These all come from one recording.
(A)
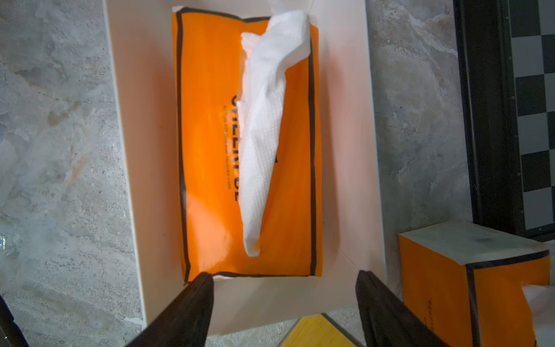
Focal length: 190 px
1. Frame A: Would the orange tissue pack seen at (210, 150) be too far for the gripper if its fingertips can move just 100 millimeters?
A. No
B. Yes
A. No
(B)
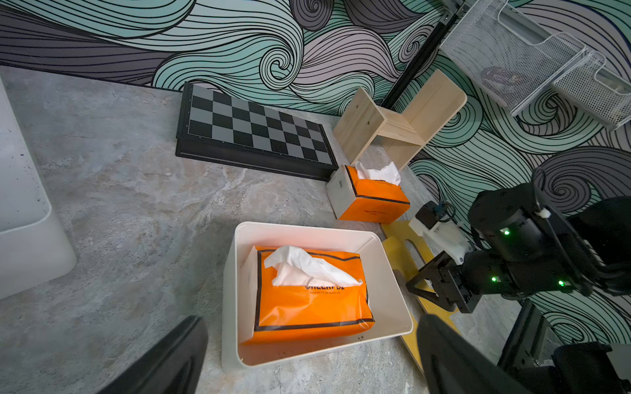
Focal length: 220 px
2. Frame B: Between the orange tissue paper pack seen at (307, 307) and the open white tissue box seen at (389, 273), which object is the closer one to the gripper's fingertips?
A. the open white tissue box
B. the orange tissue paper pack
B. the orange tissue paper pack
